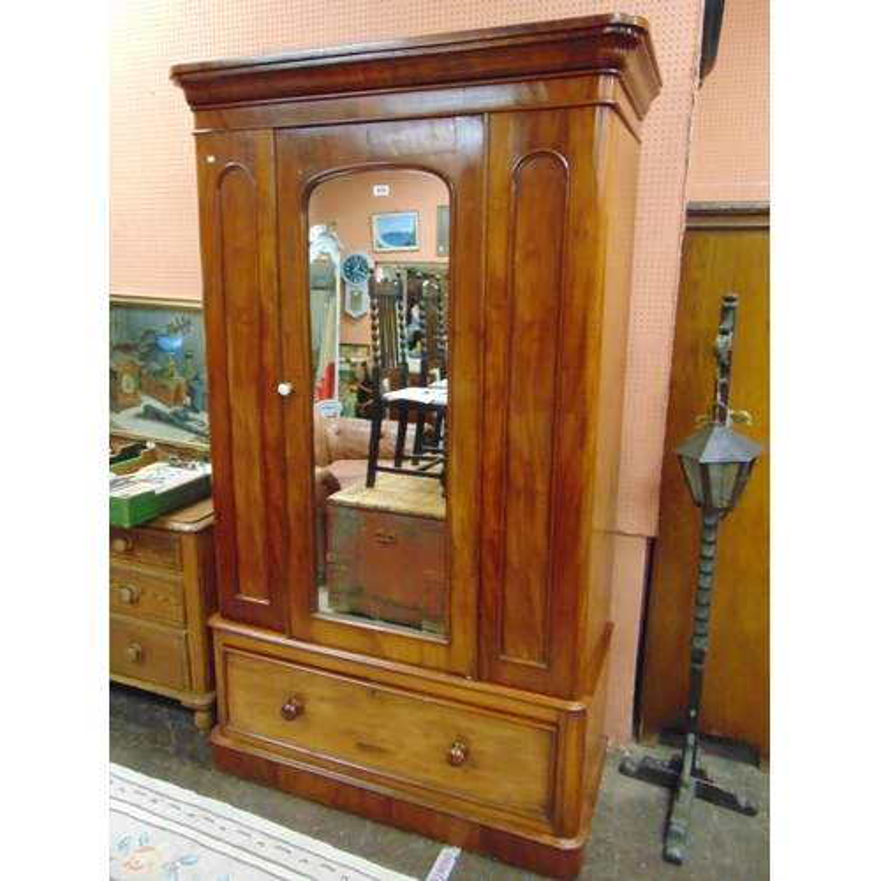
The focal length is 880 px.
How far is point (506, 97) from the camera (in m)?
1.96
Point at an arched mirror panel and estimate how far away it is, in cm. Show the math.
Pixel: (379, 397)
Edge pixels: (376, 171), (383, 626)
Size in the image = sqrt((383 - 376)^2 + (626 - 171)^2) = 455 px
Real size: about 115.3 cm
Distance = focal length * real size / size in the image = 880 * 115.3 / 455 = 223.0 cm
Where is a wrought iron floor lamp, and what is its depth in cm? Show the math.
Pixel: (714, 501)
Edge pixels: (677, 860), (730, 295)
Size in the image = sqrt((730 - 677)^2 + (860 - 295)^2) = 567 px
Real size: about 148.0 cm
Distance = focal length * real size / size in the image = 880 * 148.0 / 567 = 229.7 cm
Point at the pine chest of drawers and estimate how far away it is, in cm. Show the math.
Pixel: (164, 607)
Edge pixels: (162, 517), (198, 726)
Size in the image = sqrt((198 - 162)^2 + (726 - 517)^2) = 212 px
Real size: about 67.5 cm
Distance = focal length * real size / size in the image = 880 * 67.5 / 212 = 280.2 cm
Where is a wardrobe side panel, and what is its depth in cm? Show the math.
Pixel: (540, 399)
Edge pixels: (534, 689), (545, 113)
Size in the image = sqrt((545 - 534)^2 + (689 - 113)^2) = 576 px
Real size: about 134.1 cm
Distance = focal length * real size / size in the image = 880 * 134.1 / 576 = 204.9 cm
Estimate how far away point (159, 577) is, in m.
2.79
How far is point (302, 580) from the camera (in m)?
2.39
